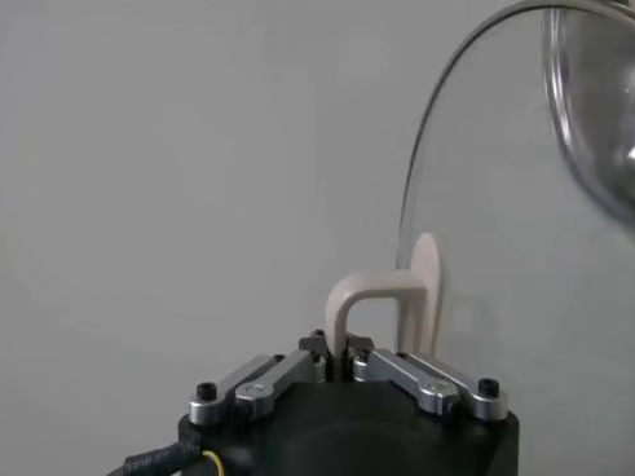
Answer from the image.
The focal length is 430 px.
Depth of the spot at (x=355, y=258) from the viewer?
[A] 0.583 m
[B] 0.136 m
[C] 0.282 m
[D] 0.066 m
[A]
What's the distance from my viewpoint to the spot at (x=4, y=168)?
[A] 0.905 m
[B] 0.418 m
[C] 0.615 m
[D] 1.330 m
[C]
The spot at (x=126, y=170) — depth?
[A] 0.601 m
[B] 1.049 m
[A]
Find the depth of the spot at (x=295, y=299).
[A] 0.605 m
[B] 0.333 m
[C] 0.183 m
[A]
